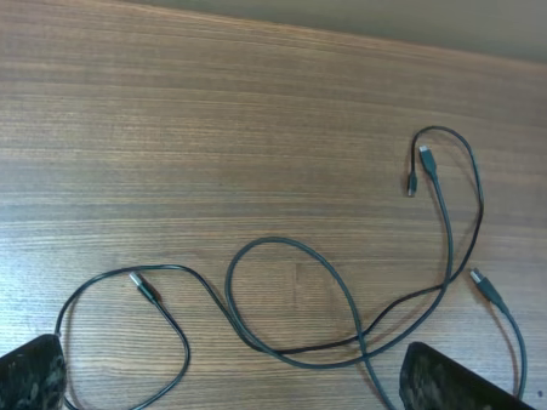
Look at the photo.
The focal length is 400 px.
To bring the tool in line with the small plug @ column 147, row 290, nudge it left.
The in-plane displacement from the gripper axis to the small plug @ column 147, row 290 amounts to 0.08 m left and 0.13 m down.
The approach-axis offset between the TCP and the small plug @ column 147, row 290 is 0.20 m.
